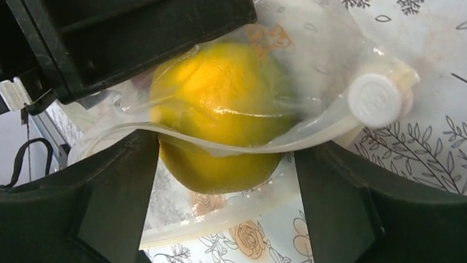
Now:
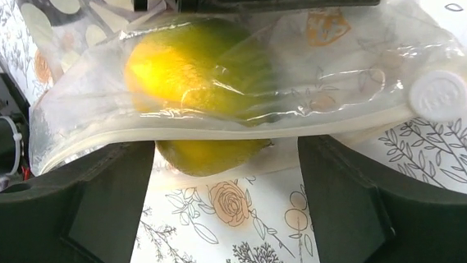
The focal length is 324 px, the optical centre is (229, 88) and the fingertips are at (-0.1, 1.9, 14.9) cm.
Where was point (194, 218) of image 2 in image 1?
[223, 254]
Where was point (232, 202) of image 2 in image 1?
[249, 235]
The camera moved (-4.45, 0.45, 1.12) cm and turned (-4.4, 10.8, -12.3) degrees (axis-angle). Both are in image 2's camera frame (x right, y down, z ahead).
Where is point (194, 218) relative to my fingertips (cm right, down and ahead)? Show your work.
In image 1: (223, 254)
Lens distortion: small
Corrected for the turn = (223, 254) rotated by (4.4, -10.8, 12.3) degrees = (130, 217)
Disparity in x = 130 − 194 = -64 px
Pixels from centre = 130 − 229 = -99 px
Depth = (focal length × move right − pixels from centre × move ahead) / disparity = (324 × (-4.45) − (-99) × 1.12) / (-64) = (-1441.8 − (-110.88)) / (-64) = -1330.92 / (-64) = 20.8 cm
Right of the camera = (x − centre x) × depth / focal length = (194 − 229) × 20.8 / 324 = -2.2 cm
Down from the camera = (y − centre y) × depth / focal length = (218 − 88) × 20.8 / 324 = 8.3 cm
From the fingertips = (right, down, depth) − fingertips = (-2.2, 8.3, 20.8) − (-0.1, 1.9, 14.9) = (-2.1, 6.4, 5.9) cm
Would closing now pinch that exact spot? no
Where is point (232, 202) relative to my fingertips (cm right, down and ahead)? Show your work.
In image 1: (249, 235)
Lens distortion: small
Corrected for the turn = (249, 235) rotated by (4.4, -10.8, 12.3) degrees = (160, 202)
Disparity in x = 160 − 232 = -72 px
Pixels from centre = 160 − 229 = -69 px
Depth = (focal length × move right − pixels from centre × move ahead) / disparity = (324 × (-4.45) − (-69) × 1.12) / (-72) = (-1441.8 − (-77.28)) / (-72) = -1364.52 / (-72) = 19.0 cm
Right of the camera = (x − centre x) × depth / focal length = (232 − 229) × 19.0 / 324 = 0.2 cm
Down from the camera = (y − centre y) × depth / focal length = (202 − 88) × 19.0 / 324 = 6.7 cm
From the fingertips = (right, down, depth) − fingertips = (0.2, 6.7, 19.0) − (-0.1, 1.9, 14.9) = (0.3, 4.8, 4.1) cm
Would closing now pinch that exact spot? no
